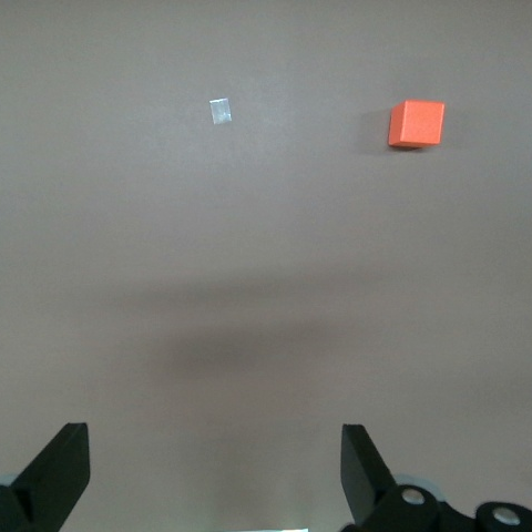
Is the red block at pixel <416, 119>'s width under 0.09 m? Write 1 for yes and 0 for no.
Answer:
1
